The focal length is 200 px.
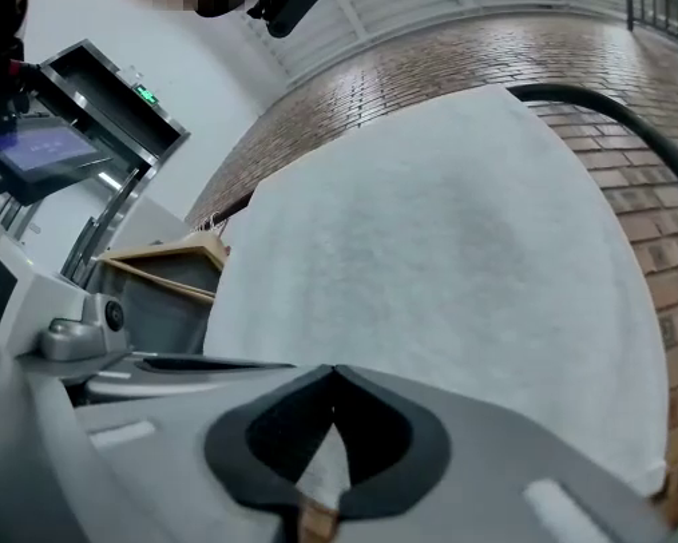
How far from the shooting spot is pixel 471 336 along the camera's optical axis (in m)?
0.097

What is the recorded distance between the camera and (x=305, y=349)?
150 mm

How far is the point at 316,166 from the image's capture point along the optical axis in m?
0.242

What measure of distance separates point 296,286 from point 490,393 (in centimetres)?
16.1

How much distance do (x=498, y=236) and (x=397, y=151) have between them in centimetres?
12.8

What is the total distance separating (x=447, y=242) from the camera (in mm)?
124

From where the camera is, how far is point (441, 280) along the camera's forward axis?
0.117 m

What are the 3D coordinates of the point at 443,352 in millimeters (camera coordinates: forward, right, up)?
(101, 58, -45)

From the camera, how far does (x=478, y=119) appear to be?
14.2 cm

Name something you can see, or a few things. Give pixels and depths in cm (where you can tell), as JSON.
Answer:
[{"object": "wooden hanger", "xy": [161, 258]}, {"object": "rail", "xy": [674, 155]}, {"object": "cloth", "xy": [441, 248], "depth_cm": 12.4}]

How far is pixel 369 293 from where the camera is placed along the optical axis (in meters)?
0.140

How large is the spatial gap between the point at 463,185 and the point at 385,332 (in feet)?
0.398

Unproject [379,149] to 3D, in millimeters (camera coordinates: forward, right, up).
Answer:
(195, 44, 132)

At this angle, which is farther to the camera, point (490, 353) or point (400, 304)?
point (400, 304)

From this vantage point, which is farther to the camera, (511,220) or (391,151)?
(391,151)

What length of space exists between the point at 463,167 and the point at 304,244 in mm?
157

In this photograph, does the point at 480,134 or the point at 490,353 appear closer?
the point at 490,353

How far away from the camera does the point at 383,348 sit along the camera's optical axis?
4.73 inches
